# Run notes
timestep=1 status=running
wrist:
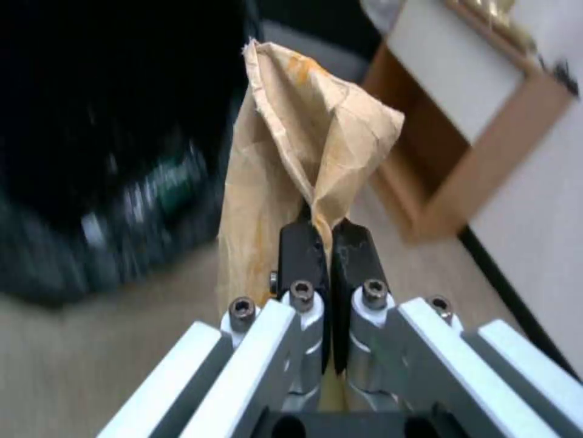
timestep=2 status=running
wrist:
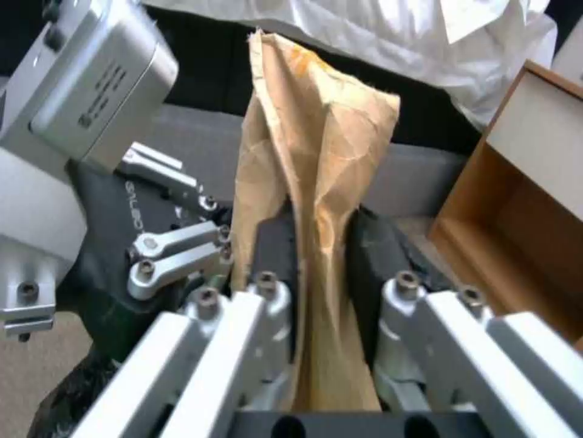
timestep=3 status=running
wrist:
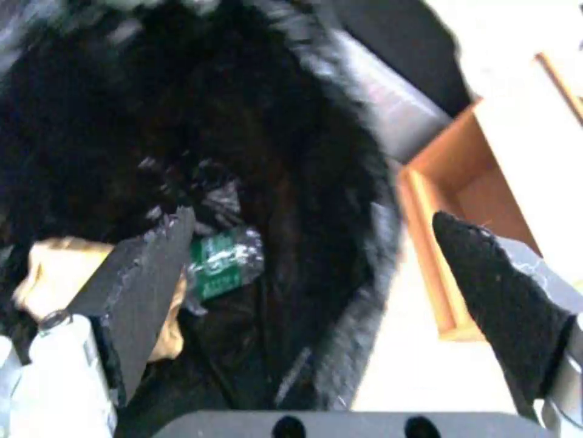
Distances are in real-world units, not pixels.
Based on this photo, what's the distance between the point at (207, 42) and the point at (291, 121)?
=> 0.080 meters
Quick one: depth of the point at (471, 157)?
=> 0.930 meters
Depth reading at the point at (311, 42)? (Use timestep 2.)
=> 0.553 meters
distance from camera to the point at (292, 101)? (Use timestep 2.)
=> 0.119 meters
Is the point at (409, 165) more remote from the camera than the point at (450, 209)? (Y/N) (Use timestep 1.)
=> Y
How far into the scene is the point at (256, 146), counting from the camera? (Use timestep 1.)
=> 0.139 meters
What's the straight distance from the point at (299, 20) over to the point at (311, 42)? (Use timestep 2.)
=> 0.059 meters
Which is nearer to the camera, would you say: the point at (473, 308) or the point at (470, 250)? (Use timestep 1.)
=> the point at (473, 308)
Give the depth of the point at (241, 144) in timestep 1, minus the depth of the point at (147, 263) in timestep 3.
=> 0.057 meters
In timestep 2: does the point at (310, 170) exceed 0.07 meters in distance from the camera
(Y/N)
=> Y
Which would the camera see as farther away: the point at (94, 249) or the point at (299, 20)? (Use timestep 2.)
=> the point at (299, 20)
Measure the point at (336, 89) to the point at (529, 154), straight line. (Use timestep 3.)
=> 0.678 meters
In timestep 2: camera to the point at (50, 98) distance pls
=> 0.100 meters
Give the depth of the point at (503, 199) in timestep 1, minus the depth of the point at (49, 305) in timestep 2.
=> 0.834 meters
